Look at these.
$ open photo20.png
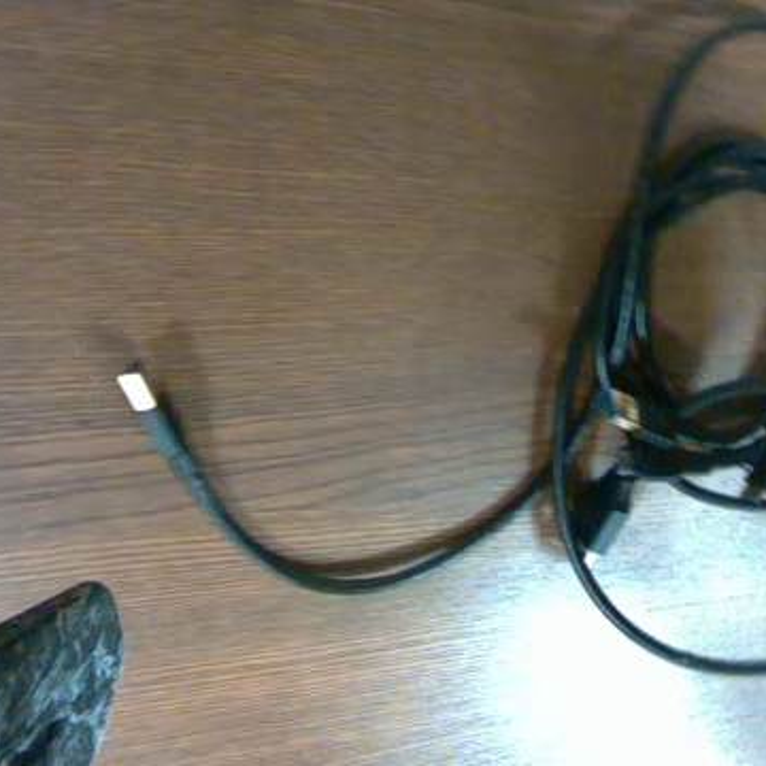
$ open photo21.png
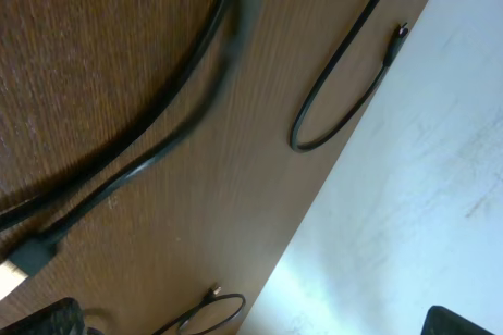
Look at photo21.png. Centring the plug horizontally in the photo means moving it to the right.
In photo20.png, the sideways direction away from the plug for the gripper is left.
